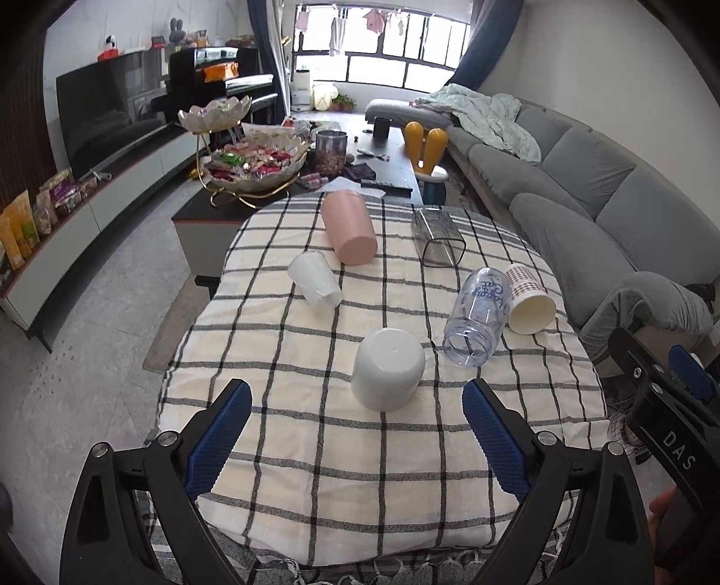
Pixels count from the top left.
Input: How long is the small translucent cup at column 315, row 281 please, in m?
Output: about 0.078 m
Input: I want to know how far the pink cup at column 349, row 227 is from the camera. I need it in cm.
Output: about 36.6 cm
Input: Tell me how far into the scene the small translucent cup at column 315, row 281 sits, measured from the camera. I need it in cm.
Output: about 31.7 cm
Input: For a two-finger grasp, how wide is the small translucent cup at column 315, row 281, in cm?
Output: about 4.5 cm
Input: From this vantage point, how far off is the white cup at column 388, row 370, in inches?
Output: about 8.9 in
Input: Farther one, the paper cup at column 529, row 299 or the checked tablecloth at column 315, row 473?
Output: the paper cup
